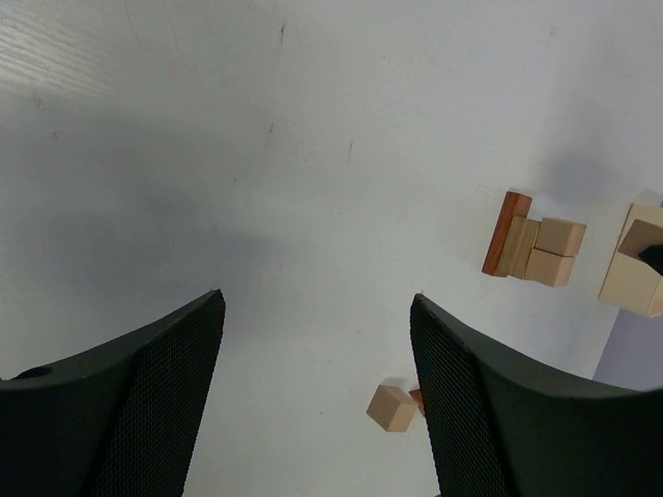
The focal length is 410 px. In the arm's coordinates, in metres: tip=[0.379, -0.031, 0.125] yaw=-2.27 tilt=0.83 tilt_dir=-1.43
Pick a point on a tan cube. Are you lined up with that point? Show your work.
Tan cube: at (392, 408)
Where the gripper would land if lowered straight down: (205, 232)
Error right in the picture: about 0.151 m
Error up in the picture: about -0.183 m
Picture right, in the arm's axes = (cos(yaw), sin(yaw)) = (cos(-2.27), sin(-2.27)) = (-0.644, -0.765)
Picture up, in the arm's axes = (-sin(yaw), cos(yaw)) = (0.765, -0.644)
Move = error right * picture right + error up * picture up = 0.151 * (-0.644, -0.765) + (-0.183) * (0.765, -0.644) = (-0.237, 0.002) m
Target = tip + move = (0.379, -0.031) + (-0.237, 0.002) = (0.142, -0.029) m
Length of the move = sqrt((-0.237)^2 + 0.002^2) = 0.237 m
Lined up (within 0.02 m)? 0.237 >= 0.02, so no
